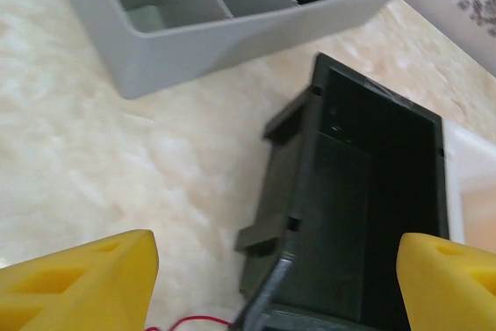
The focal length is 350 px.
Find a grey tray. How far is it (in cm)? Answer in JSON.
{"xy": [178, 3], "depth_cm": 25.6}
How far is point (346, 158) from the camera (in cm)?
31.5
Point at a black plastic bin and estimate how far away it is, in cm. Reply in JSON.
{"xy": [354, 181], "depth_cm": 30.9}
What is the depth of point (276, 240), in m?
0.184
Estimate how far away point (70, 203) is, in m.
0.207
